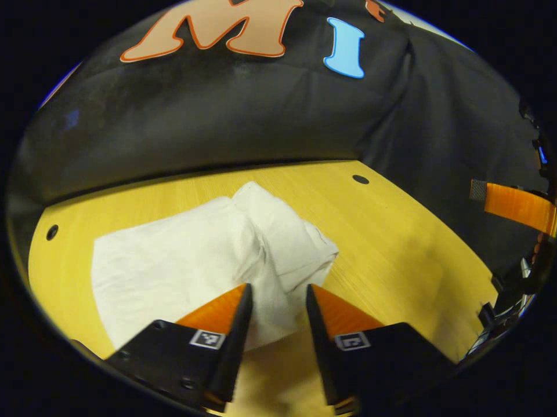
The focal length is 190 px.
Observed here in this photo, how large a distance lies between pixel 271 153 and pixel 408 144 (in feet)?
1.24

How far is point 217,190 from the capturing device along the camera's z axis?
1.126ft

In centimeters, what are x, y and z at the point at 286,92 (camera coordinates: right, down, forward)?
(1.3, -24.5, 28.3)

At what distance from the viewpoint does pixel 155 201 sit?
0.956ft

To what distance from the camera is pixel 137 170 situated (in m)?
0.28

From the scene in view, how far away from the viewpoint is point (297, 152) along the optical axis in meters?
0.41

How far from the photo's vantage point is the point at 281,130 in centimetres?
34.7

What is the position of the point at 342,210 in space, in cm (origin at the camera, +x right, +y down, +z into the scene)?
(12.3, 0.4, 34.6)

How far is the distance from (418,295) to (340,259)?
0.14 metres

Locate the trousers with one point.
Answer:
(202, 260)

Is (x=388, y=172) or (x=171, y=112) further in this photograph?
(x=388, y=172)

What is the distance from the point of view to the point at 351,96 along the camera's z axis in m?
0.31

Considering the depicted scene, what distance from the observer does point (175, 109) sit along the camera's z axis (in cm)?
22.9

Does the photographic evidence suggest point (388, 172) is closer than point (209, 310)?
No

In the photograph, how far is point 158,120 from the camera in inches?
9.04

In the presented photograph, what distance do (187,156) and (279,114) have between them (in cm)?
19.8

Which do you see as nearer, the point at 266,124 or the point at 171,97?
the point at 171,97

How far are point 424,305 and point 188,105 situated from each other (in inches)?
19.76
